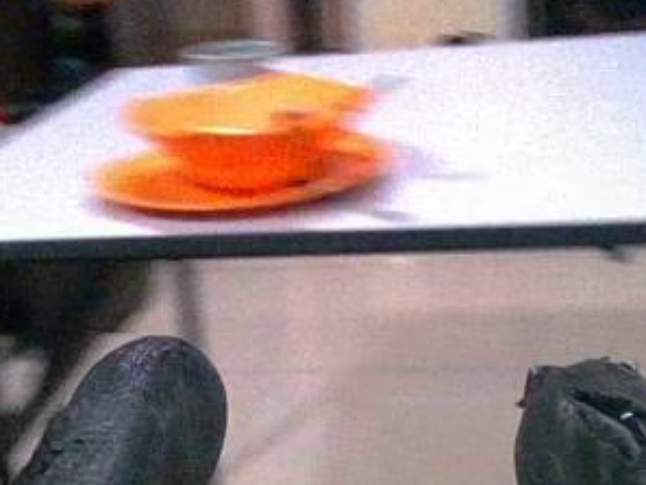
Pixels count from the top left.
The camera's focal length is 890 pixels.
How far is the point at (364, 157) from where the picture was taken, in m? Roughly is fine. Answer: 0.62 m
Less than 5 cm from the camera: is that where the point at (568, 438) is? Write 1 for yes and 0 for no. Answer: 0
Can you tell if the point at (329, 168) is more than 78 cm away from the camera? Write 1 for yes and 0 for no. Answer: 0
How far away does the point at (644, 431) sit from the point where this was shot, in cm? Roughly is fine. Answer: 8 cm
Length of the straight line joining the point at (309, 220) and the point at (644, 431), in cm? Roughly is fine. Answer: 48 cm
